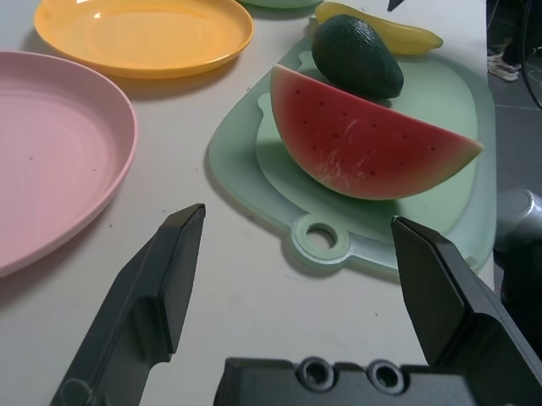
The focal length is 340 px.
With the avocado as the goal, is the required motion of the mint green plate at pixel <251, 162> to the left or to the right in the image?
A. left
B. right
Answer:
B.
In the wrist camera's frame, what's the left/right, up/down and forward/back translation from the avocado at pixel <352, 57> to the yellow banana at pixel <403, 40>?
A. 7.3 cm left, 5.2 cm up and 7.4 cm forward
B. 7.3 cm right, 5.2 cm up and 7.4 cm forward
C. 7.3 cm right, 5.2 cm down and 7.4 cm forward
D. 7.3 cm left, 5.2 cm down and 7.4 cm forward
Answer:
B.
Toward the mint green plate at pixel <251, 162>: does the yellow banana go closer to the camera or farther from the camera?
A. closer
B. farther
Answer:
A.
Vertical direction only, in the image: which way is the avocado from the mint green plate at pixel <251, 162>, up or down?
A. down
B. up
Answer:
B.
